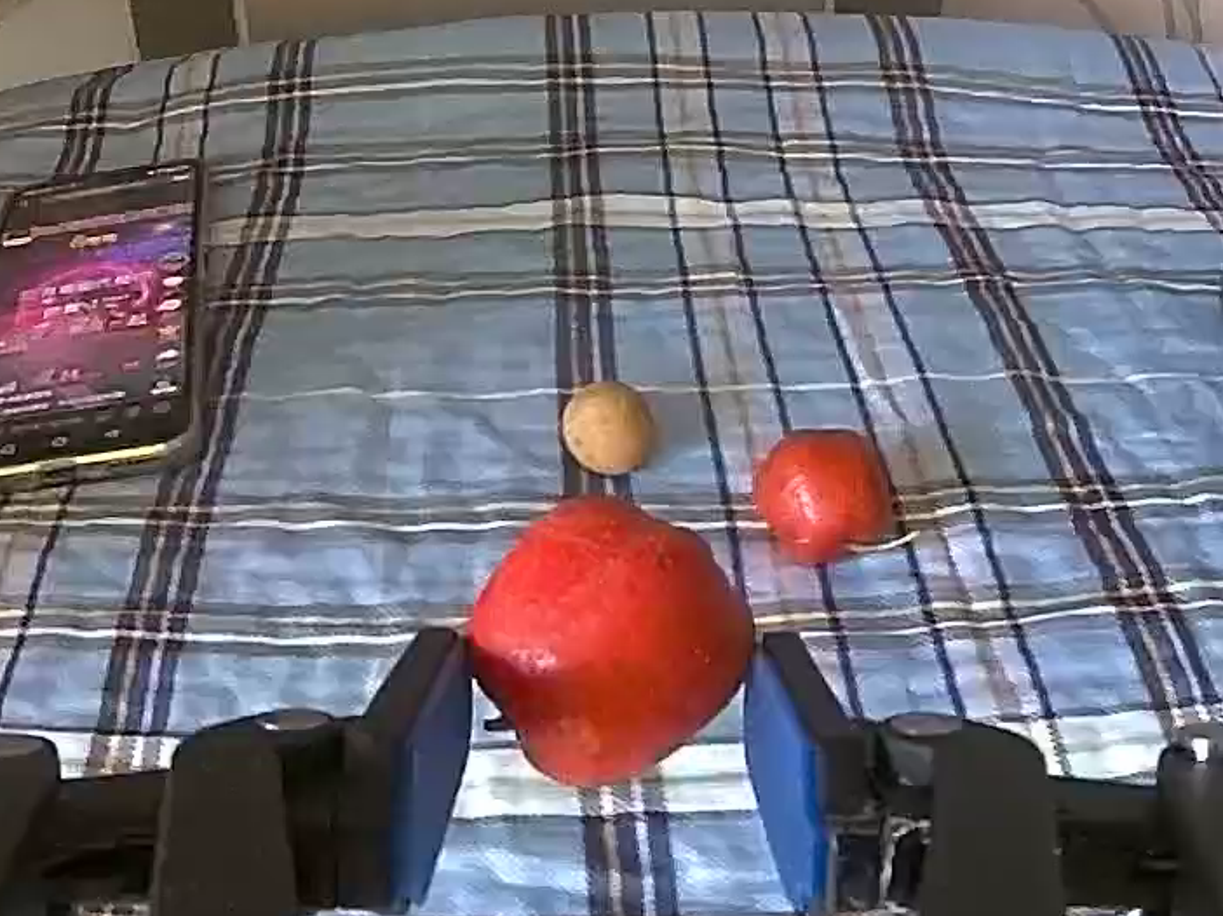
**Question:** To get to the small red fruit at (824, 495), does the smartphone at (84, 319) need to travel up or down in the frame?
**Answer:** down

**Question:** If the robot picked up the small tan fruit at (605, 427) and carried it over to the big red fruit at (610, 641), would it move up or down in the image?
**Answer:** down

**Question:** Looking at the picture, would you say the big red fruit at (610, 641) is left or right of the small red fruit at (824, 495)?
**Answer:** left

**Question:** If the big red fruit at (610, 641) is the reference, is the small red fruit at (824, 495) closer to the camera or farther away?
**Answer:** farther

